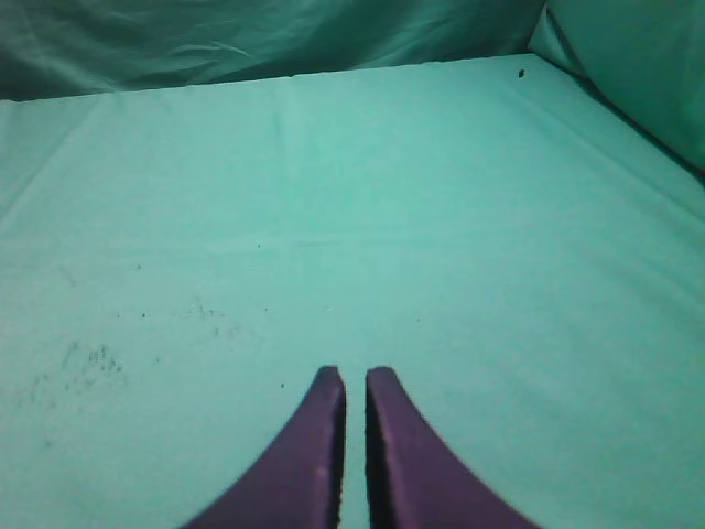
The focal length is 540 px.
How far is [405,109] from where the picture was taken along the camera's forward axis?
0.57 m

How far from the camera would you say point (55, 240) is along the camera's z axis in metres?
0.43

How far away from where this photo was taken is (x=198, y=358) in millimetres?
319

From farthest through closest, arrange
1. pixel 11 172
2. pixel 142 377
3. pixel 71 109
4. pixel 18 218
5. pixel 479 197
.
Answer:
1. pixel 71 109
2. pixel 11 172
3. pixel 18 218
4. pixel 479 197
5. pixel 142 377

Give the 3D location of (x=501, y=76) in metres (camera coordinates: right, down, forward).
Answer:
(0.164, -0.189, 0.609)

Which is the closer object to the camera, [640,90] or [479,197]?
[479,197]

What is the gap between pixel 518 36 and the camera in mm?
664

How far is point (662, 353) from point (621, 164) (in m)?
0.20

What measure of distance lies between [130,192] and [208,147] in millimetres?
95

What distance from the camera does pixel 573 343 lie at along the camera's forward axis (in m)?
0.30

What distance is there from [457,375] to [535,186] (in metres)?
0.20

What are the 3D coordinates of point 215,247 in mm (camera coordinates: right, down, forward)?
(-105, 2, 407)

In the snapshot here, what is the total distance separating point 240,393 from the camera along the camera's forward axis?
0.30m

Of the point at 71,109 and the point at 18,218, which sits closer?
the point at 18,218

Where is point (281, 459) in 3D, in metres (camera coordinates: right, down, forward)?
(-0.011, 0.031, 0.079)

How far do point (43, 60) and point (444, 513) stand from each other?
2.604 ft

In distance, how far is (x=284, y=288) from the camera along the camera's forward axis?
362mm

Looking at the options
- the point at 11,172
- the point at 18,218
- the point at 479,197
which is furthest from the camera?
the point at 11,172

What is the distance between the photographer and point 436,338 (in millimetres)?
315

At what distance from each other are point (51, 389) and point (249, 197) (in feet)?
0.69

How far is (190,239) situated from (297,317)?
131 millimetres

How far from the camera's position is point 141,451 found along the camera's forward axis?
273 millimetres

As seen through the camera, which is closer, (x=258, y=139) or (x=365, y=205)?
(x=365, y=205)
